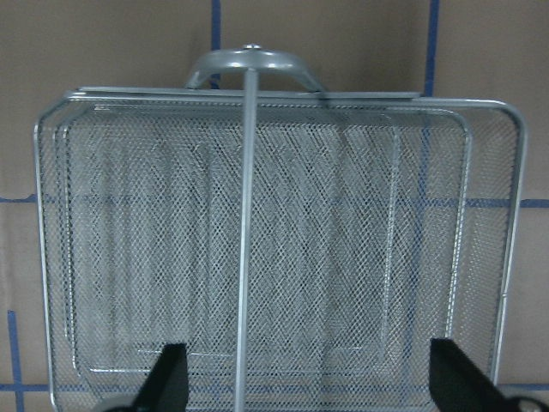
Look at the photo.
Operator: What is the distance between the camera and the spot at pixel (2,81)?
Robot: about 17.0 inches
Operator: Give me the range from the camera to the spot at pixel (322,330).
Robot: about 18.2 inches
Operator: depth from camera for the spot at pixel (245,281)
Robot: about 8.0 inches
